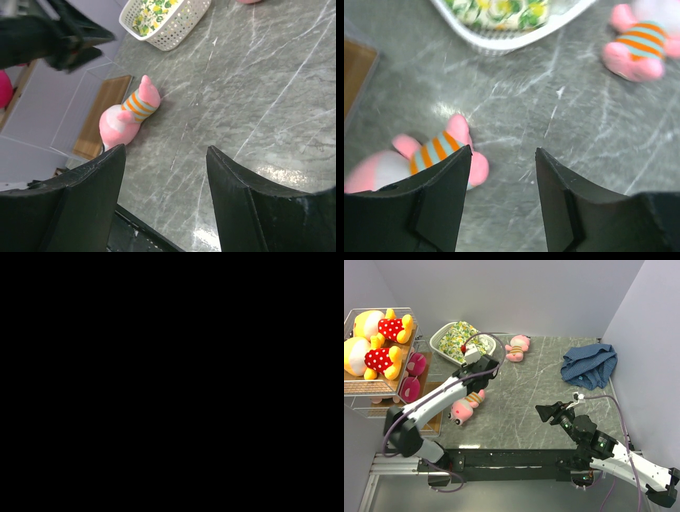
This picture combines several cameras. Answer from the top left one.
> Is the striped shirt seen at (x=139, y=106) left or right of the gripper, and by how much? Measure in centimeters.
That's 6.8 centimeters left.
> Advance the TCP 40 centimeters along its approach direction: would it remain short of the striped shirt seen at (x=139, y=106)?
no
